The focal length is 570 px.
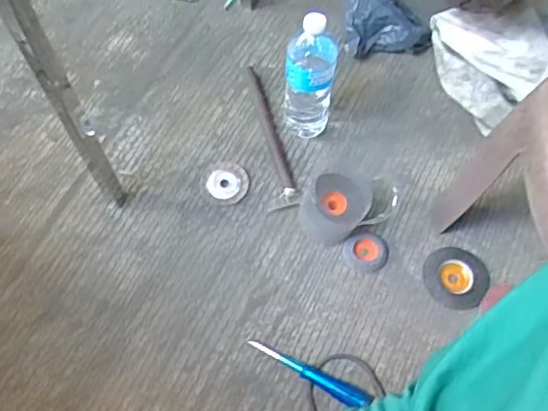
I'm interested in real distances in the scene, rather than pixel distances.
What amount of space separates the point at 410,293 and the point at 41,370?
580mm

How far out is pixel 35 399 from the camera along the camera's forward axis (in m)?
0.841

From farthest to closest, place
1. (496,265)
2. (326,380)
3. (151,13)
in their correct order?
(151,13), (496,265), (326,380)

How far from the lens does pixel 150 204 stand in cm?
97.4

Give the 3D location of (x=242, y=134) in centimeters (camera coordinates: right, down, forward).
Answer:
(-5.6, -12.7, 101.9)

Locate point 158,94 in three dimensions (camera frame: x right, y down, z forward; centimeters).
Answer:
(-21.4, -20.7, 105.6)

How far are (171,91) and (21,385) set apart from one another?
0.558m

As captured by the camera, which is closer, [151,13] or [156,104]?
[156,104]

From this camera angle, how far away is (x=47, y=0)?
113.8 centimetres

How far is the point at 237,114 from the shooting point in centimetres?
104.7

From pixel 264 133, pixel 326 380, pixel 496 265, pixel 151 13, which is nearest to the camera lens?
pixel 326 380

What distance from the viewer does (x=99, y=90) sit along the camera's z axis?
3.522ft

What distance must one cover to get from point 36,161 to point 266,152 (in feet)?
1.349

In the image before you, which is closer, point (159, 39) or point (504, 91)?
point (504, 91)

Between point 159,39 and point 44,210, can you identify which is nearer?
point 44,210

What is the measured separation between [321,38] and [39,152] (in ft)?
1.777

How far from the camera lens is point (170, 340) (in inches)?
34.64

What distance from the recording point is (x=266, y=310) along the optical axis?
0.895 meters

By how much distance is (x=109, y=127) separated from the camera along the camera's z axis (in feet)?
3.386

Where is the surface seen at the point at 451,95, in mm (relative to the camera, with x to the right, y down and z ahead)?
(322, -201, 1036)

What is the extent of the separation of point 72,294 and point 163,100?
1.261 feet

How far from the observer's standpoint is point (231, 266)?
928 mm

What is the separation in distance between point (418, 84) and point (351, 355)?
53.6 cm
